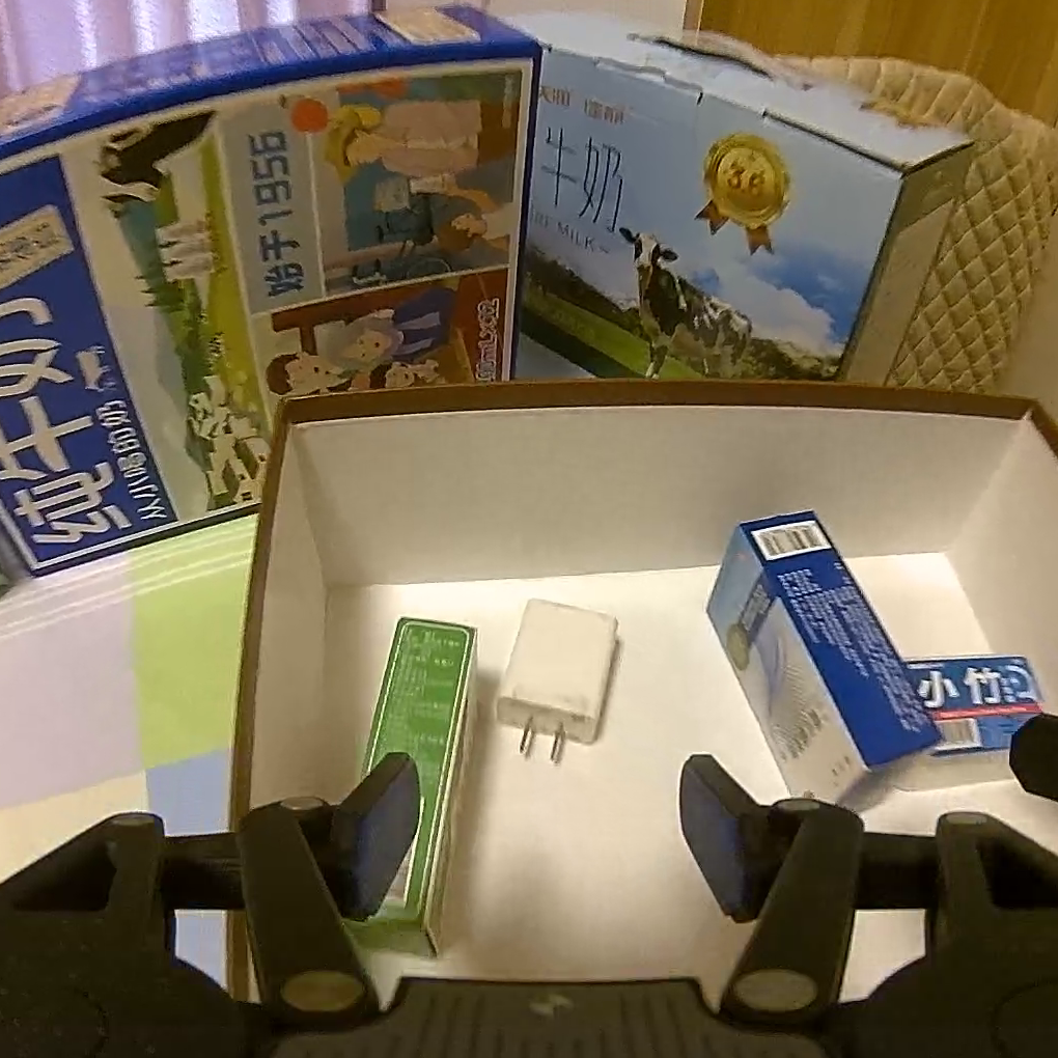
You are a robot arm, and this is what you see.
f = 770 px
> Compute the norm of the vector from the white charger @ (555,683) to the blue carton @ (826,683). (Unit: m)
Around 0.107 meters
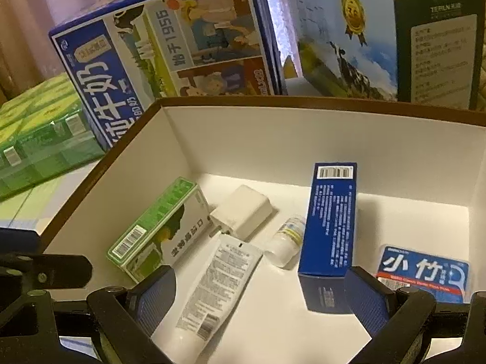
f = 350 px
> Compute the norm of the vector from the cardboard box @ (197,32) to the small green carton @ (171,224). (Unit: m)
Around 0.221 meters
